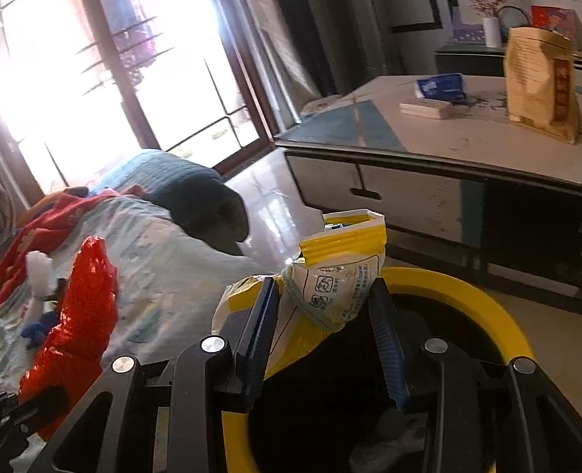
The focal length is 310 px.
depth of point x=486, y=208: 0.554 meters
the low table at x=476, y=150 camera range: 0.545 meters
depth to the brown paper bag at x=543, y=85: 0.410 meters
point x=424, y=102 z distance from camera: 0.754 meters
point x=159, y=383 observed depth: 0.069 meters
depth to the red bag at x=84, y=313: 0.160 meters
